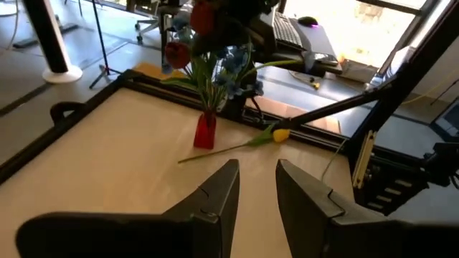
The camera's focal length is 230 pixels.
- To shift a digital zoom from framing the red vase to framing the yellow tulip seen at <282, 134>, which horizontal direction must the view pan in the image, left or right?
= right
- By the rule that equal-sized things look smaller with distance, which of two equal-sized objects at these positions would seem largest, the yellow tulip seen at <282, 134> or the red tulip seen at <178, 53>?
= the red tulip
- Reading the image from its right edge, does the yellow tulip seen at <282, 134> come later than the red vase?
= no
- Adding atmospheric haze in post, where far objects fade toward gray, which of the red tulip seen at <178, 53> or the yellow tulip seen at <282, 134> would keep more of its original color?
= the red tulip
